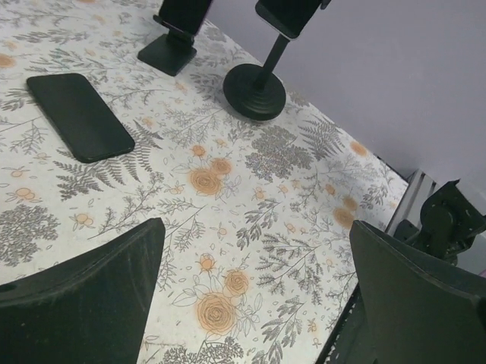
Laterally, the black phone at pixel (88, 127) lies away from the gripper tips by 211 mm left.
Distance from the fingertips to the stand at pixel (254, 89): 436 mm.
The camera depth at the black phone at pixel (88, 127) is 393 mm.
